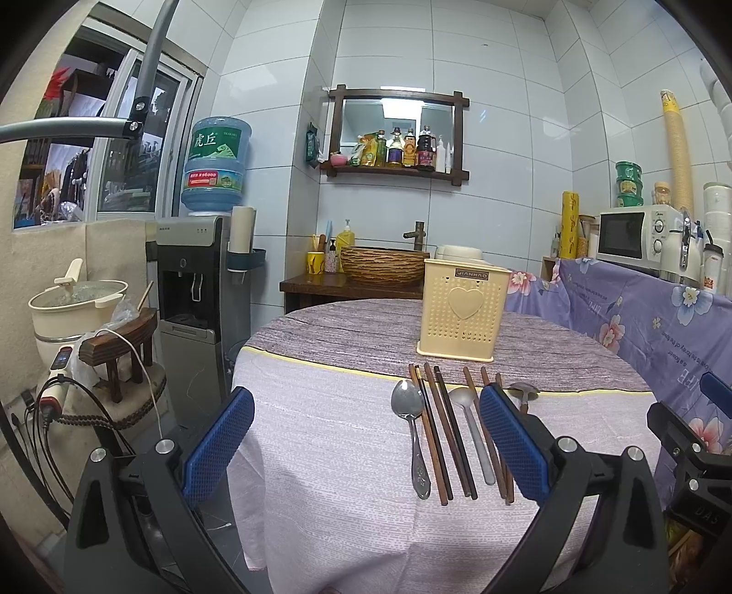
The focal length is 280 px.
What's the z-distance of the steel spoon at (411, 430) from the camera?
Options: 15 in | 10 in
Answer:
10 in
Give me the depth of the cream perforated utensil holder at (465, 311).
Options: 16 in | 24 in
Answer:
16 in
Depth estimate for the spot at (457, 515), please.
Options: 64 in | 6 in | 13 in | 29 in
Answer:
6 in
If I'm looking through this camera, how far away is the grey spoon at (471, 434)?
Options: 10 in | 15 in | 23 in | 36 in
Answer:
10 in
Work out how far the steel spoon at (411, 430) is from the cream perforated utensil holder at (465, 311).
Options: 4 in | 6 in | 9 in | 3 in
Answer:
9 in
Let me check the distance from the grey spoon at (471, 434) to the spot at (517, 431).
Options: 8 in | 1 in | 2 in | 4 in
Answer:
8 in
Looking at this photo, what's the depth of the round table at (330, 512)?
Options: 6 in | 2 in | 3 in | 1 in
Answer:
6 in
is the spot at (170, 273) closer than 60 in to the camera
Options: No | Yes
Answer:
Yes
